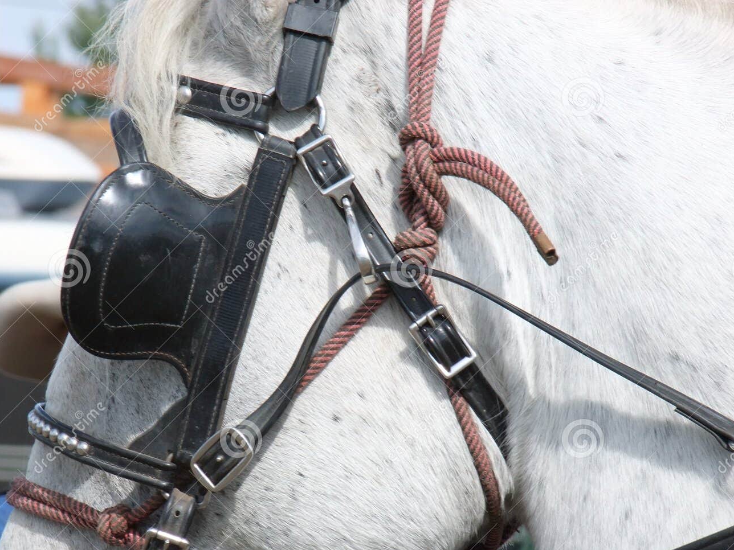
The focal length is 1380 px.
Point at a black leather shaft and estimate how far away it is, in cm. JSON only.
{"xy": [236, 291], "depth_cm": 97.5}
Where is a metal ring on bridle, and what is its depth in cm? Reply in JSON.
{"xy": [319, 115], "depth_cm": 97.7}
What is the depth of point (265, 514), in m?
0.979
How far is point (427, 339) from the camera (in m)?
0.966
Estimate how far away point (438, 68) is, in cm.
98.2
